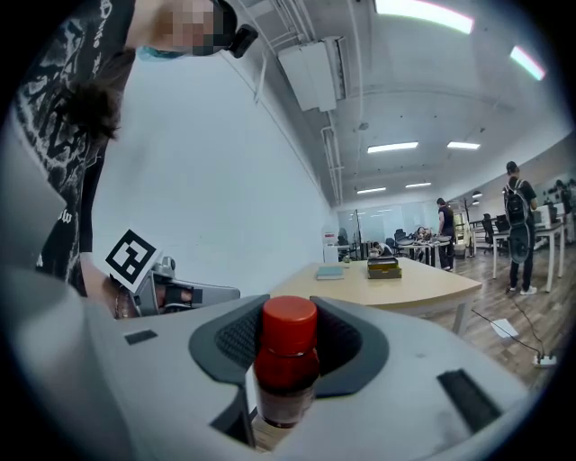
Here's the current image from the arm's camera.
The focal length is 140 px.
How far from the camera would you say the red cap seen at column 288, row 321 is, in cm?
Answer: Around 7.3 cm.
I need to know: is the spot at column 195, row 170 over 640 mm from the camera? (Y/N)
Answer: N.
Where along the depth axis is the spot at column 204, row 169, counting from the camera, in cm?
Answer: Around 45.5 cm.
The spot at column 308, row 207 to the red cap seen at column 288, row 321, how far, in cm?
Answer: Around 203.6 cm.
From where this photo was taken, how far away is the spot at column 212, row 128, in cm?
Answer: Around 48.4 cm.
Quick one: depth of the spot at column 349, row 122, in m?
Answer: Around 2.576 m.
